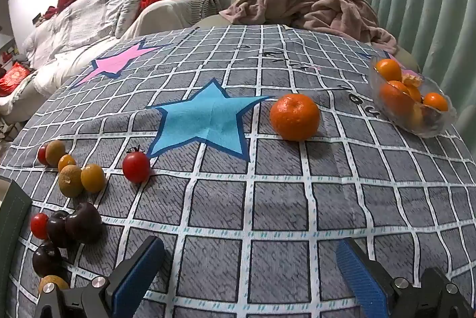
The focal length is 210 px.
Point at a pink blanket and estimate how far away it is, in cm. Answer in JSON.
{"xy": [301, 6], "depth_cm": 59.2}
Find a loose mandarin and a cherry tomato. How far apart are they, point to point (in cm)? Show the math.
Loose mandarin: pixel (295, 116), depth ≈ 14.3 cm
Cherry tomato: pixel (136, 166), depth ≈ 13.0 cm
Gap across the image ≈ 11.8 cm
Depth gap = 14.3 - 13.0 = 1.3 cm
Distance = sqrt(gap across the image^2 + depth gap^2) = sqrt(11.8^2 + 1.3^2) = 11.9 cm
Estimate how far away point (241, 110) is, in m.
0.17
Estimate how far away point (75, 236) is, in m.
0.10
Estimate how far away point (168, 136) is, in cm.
16.7
